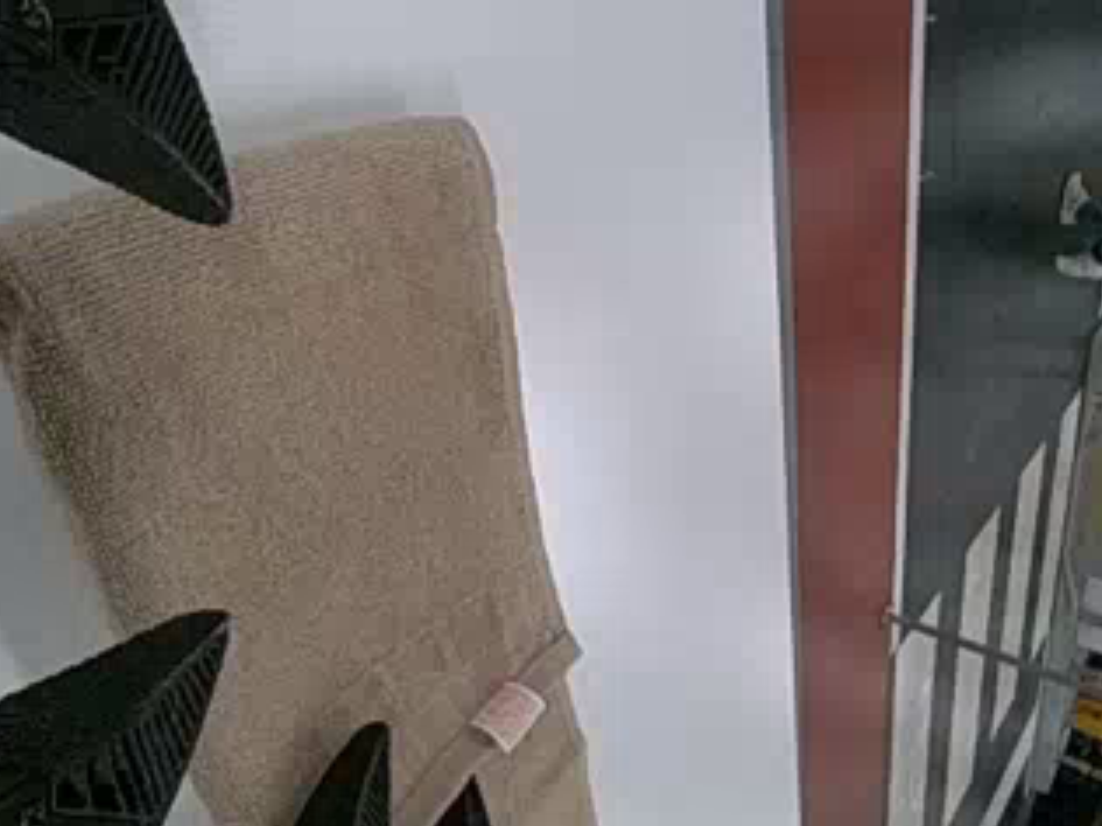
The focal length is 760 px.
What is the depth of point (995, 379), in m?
3.736
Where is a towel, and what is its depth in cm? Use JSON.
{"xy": [260, 365], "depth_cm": 23.9}
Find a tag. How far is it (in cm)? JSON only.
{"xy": [512, 708], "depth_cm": 33.7}
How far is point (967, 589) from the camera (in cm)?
402.4
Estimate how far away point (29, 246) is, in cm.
18.8
